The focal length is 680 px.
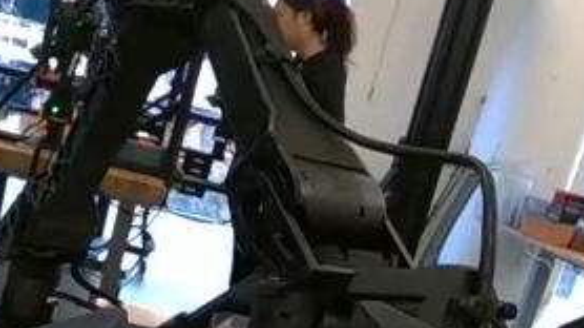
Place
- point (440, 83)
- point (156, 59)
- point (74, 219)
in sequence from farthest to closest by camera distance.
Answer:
1. point (440, 83)
2. point (74, 219)
3. point (156, 59)

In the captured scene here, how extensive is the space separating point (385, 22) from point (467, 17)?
151.85 inches

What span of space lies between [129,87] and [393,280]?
0.326 meters

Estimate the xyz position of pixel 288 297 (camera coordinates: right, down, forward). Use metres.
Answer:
(-0.003, 0.064, 0.328)

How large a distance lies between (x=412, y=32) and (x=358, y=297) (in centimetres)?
434.7

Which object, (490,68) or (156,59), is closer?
(156,59)

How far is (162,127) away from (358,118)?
242.3cm

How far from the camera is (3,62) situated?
3.925 meters

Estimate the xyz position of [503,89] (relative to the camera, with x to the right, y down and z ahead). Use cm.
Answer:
(129.2, -45.6, 459.7)

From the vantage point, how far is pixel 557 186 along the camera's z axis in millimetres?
4241

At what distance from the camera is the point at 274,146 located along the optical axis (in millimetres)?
358

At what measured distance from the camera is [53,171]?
61.9cm

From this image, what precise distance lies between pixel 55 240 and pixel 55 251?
2.1 cm

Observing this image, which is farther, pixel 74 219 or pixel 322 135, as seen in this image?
pixel 74 219

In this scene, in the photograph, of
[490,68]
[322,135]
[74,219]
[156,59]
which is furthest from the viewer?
[490,68]

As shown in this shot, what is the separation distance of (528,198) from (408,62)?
3.611 feet

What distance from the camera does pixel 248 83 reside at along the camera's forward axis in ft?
1.306

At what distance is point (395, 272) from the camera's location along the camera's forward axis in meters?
0.315

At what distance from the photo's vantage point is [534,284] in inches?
163.15

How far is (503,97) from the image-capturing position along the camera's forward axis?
4.588m

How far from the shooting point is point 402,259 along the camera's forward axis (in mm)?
369

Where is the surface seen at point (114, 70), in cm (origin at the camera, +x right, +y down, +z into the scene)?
(-14.4, -7.6, 54.2)

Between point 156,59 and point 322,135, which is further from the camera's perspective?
point 156,59
